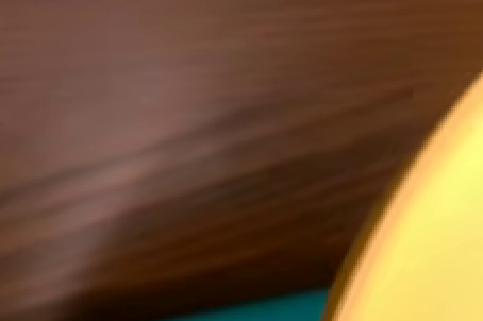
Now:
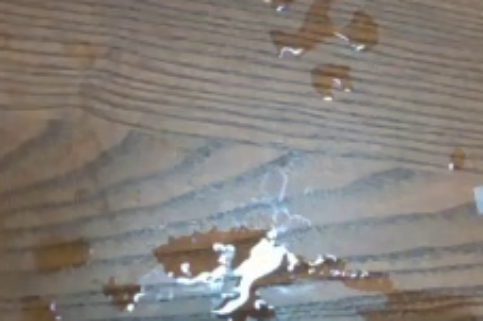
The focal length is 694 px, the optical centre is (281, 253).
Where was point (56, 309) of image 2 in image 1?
out of view
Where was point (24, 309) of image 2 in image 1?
out of view
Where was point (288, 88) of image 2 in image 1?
out of view
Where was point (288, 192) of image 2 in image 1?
out of view
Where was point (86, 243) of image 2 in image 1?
out of view
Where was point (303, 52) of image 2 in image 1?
out of view
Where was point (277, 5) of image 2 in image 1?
out of view
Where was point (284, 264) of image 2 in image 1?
out of view
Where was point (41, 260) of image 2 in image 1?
out of view
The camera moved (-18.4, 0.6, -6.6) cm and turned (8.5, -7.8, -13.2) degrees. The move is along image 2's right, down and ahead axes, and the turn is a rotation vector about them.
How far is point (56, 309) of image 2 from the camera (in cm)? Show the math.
Same point in image 1: out of view, so can't triangulate
Depth by eye ≈ 26.3 cm
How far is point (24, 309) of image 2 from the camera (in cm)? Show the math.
Same point in image 1: out of view, so can't triangulate
Depth by eye ≈ 26.0 cm
